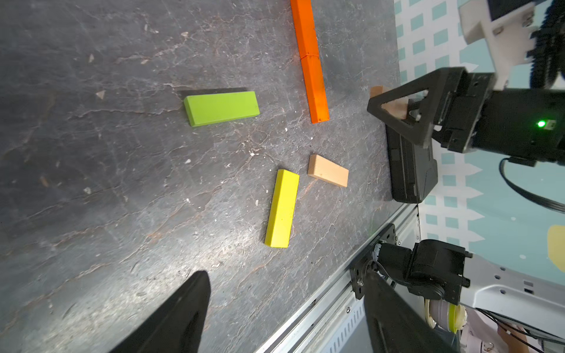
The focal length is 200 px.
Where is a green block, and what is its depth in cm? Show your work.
Location: (222, 107)
Endpoints: (186, 112), (256, 100)
Apparent size = √((256 - 186)² + (112 - 100)²) = 71 px
Physical size ≈ 7.5 cm
Depth = focal length × physical size / apparent size = 200 × 7.5 / 71 = 21.1 cm
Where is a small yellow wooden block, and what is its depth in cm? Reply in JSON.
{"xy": [324, 169], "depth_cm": 30.3}
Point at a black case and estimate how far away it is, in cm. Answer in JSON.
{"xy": [413, 163], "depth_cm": 45.4}
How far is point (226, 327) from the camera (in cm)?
20.8
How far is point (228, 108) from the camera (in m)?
0.20
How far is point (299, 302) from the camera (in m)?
0.28
